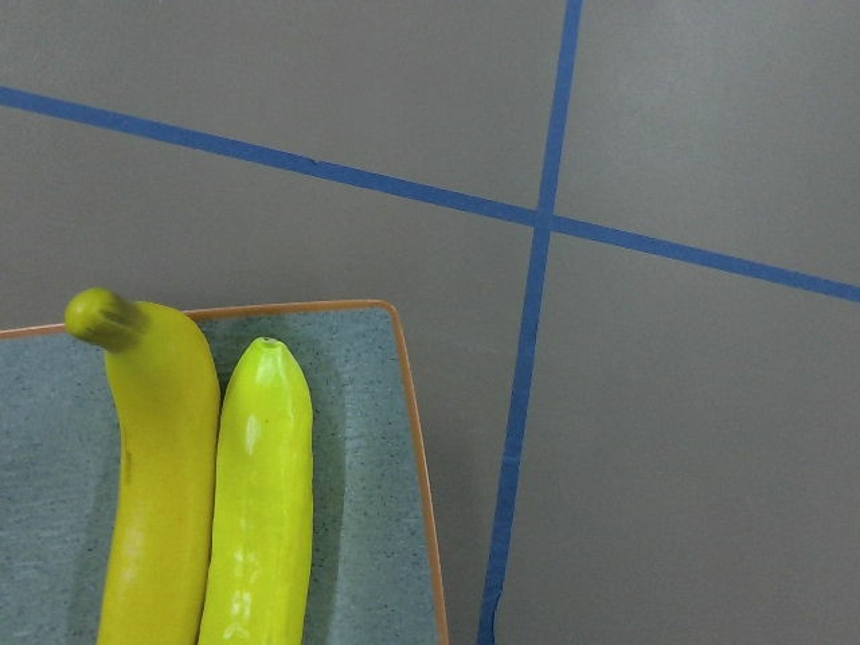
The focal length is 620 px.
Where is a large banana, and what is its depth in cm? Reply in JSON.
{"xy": [264, 500], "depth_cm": 24.4}
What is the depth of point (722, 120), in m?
0.397
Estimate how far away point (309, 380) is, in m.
0.276
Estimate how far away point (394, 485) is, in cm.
26.9
